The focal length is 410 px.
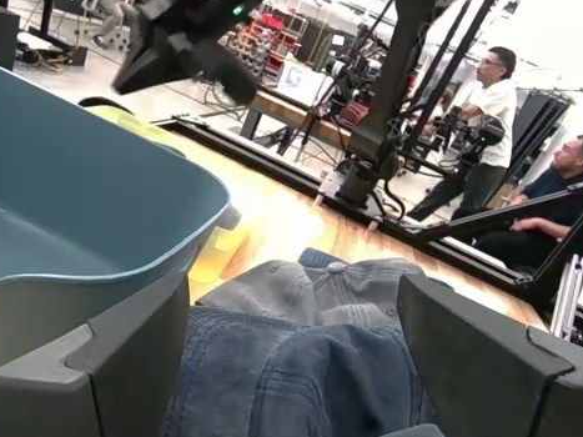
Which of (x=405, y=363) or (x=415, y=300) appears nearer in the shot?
(x=415, y=300)

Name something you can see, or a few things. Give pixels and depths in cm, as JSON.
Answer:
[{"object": "table", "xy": [281, 231], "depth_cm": 57.9}]

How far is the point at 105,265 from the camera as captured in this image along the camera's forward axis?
33.8 cm

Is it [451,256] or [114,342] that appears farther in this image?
[451,256]

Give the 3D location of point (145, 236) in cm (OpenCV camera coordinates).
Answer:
(-12.1, 1.5, 32.5)

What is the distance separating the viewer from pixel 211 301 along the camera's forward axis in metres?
0.308

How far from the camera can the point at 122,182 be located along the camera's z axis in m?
0.316

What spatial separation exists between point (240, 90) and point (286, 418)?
27.0 centimetres

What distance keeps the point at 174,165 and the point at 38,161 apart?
0.400 ft

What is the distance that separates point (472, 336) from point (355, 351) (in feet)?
0.555

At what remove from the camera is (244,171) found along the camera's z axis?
74.9 cm

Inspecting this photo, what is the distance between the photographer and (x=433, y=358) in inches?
3.56

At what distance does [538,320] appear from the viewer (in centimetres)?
70.7

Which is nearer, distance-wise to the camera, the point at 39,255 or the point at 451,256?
the point at 39,255

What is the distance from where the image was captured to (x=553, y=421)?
0.060 m

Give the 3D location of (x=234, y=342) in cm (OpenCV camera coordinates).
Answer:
(-3.2, 6.9, 22.1)

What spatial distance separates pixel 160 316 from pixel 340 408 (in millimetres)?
167

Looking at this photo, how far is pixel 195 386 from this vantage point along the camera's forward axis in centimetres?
20.0
